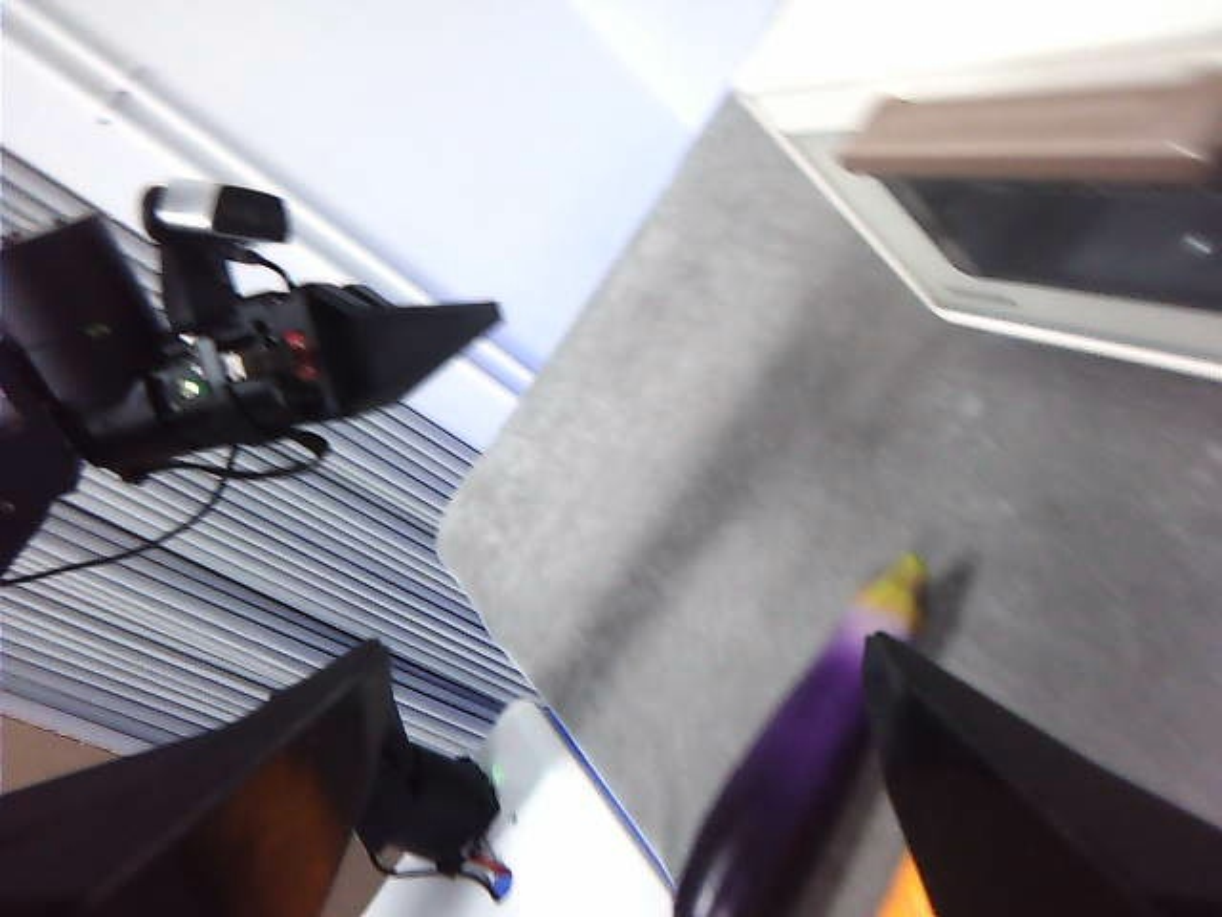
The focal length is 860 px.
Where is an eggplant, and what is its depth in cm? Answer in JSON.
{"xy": [814, 746], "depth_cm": 38.7}
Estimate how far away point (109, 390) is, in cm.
36.6
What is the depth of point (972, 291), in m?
0.431
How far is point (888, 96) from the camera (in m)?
0.306
